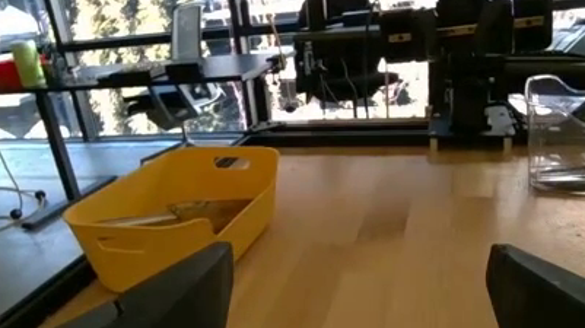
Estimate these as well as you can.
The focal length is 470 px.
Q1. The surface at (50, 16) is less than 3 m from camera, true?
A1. No.

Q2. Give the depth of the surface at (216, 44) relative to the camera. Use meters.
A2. 3.707 m.

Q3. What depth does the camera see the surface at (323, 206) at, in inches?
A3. 22.7 in.

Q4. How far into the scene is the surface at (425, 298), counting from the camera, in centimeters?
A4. 38.4 cm.

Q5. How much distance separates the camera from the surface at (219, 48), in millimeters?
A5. 3706 mm.

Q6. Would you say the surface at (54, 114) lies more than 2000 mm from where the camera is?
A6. Yes.

